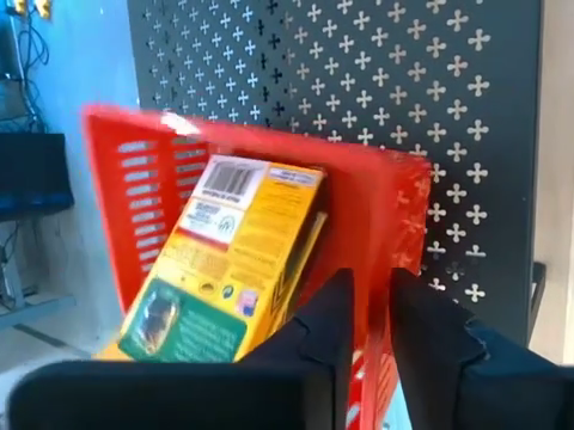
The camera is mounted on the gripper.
Question: How far do I need to slide sideways to line up with the small red plastic bin at [147, 160]?
Answer: 0.10 metres to the left.

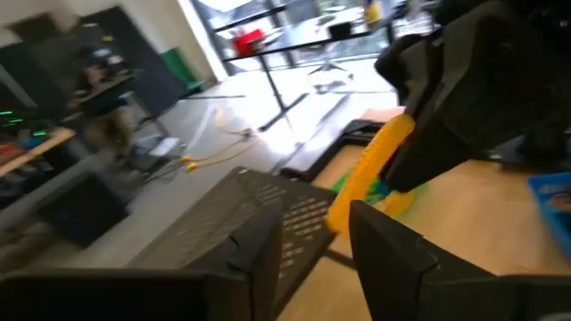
Question: How far do I need to slide sideways to line up with the blue bin at [548, 185]?
Answer: 0.33 metres to the right.

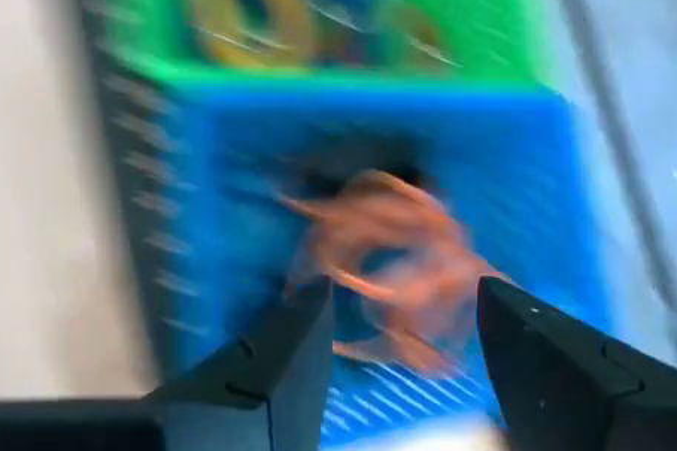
Question: How far do I need to slide sideways to line up with the blue bin at [498, 157]?
Answer: 0.05 metres to the right.

